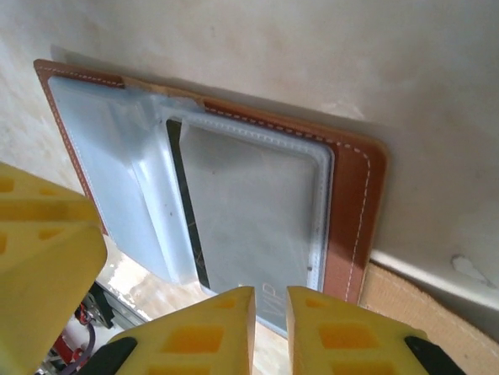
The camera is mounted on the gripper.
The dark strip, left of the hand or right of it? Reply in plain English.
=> The dark strip? left.
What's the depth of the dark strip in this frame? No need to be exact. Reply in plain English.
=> The dark strip sits about 13cm away.
